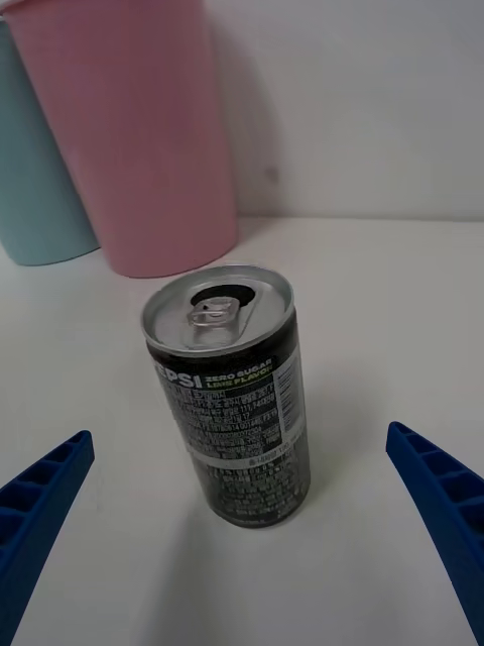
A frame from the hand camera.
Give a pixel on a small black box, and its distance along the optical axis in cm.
No small black box in view, so I can't say.
How far is point x=100, y=420 to point x=329, y=384?
14.0 centimeters.
point x=376, y=167 vs the can located at x=229, y=393, which is further away
Point x=376, y=167.
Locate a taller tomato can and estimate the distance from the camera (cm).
I don't see any taller tomato can in this image.
